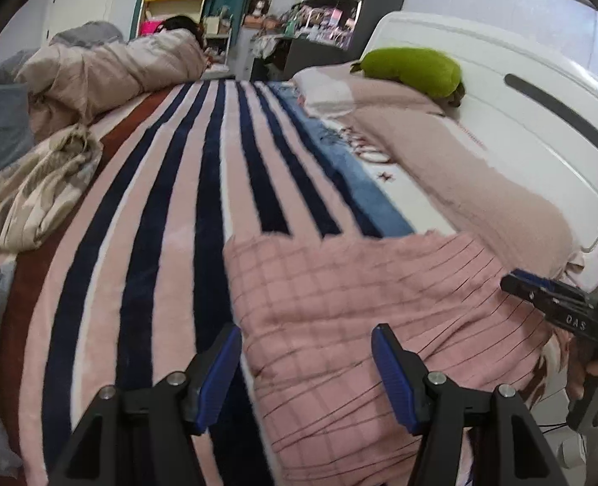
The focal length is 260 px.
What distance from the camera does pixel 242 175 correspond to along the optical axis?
367mm

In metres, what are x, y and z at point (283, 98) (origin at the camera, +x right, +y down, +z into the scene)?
(-0.061, -0.533, 0.834)

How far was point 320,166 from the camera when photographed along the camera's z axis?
1.463 ft

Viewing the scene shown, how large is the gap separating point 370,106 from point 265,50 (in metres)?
1.238

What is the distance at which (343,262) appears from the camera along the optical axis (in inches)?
8.78

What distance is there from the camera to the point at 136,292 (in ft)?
0.612

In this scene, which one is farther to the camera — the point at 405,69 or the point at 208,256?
the point at 405,69

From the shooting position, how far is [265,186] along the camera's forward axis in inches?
13.93

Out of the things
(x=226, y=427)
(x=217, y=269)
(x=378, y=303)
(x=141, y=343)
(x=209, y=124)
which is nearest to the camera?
(x=226, y=427)

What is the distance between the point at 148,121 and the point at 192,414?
2.164 ft

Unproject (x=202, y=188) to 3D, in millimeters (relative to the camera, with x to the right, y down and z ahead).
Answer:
(-128, -73, 320)

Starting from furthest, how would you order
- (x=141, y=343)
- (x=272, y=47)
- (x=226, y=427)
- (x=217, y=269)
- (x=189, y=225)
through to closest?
(x=272, y=47) > (x=189, y=225) > (x=217, y=269) > (x=141, y=343) > (x=226, y=427)

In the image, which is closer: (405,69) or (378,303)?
(378,303)

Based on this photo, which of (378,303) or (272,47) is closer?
(378,303)

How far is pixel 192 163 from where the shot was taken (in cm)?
37.0

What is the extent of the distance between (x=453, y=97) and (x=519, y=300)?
0.811 metres

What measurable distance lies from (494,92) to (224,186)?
2.990ft

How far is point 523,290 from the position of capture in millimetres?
177

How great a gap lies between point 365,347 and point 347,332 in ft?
0.055

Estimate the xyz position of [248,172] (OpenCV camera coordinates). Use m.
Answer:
(-0.077, -0.107, 0.375)

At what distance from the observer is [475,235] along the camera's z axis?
13.71 inches

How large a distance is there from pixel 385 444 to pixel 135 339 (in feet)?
0.609

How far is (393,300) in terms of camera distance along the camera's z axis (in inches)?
7.93
